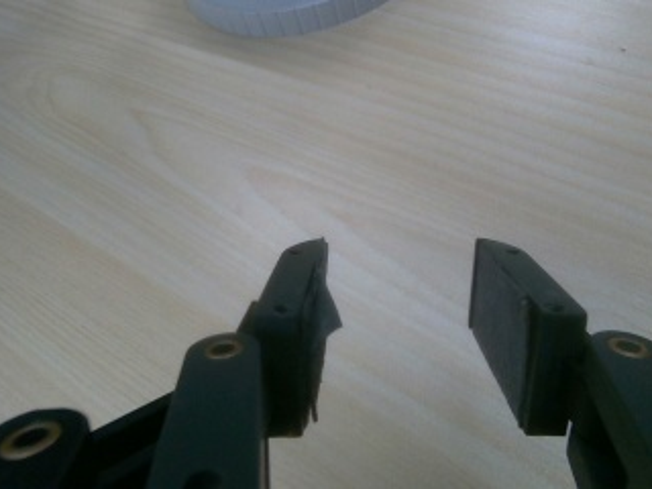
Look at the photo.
### So how far away from us is pixel (624, 379) in this picture (centimetres)? No need to be exact. Return JSON.
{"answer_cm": 6}

### So how far away from us is pixel (439, 214) in this picture (centimetres)? No need to be exact. Return JSON.
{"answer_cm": 17}

### So how far away from us is pixel (151, 274) in this picture (centimetres)? No need to be exact. Return JSON.
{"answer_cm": 20}

### So how far away from us is pixel (604, 121) in this picture (centimetres)? No need to be exact. Return JSON.
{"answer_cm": 17}

### So how far away from us is pixel (300, 223) in this picture (centimetres)? No need to be exact. Return JSON.
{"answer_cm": 19}

### So how far away from us is pixel (467, 25) in this picture (centimetres)? No need to be exact. Return JSON.
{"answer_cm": 21}

### What is the depth value of pixel (23, 161) (centimetres)? No need to be exact. Return JSON.
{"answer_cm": 26}

### Give the 3D distance separating pixel (467, 25) and pixel (300, 223). Answer in centimetres. No need to be exact. Return JSON.
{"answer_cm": 13}

